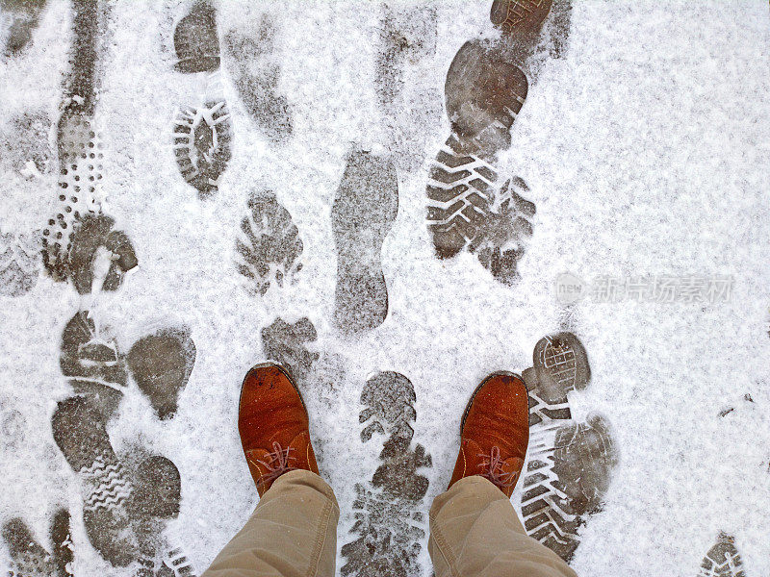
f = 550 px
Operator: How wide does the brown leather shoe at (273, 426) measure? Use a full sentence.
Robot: The width across the brown leather shoe at (273, 426) works out to 10.5 centimeters.
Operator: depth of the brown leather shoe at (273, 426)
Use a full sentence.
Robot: The distance between the lens and the brown leather shoe at (273, 426) is 82.6 centimeters.
